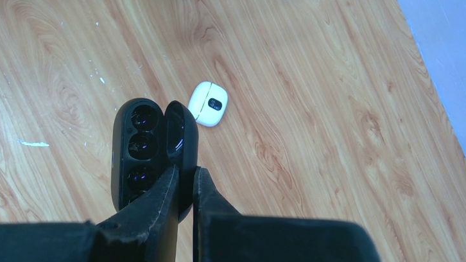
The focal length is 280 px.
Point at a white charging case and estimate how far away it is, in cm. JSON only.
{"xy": [207, 105], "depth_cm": 33.8}
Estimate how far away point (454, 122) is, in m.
0.464
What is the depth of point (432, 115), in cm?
46.1
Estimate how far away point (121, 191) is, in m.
0.139
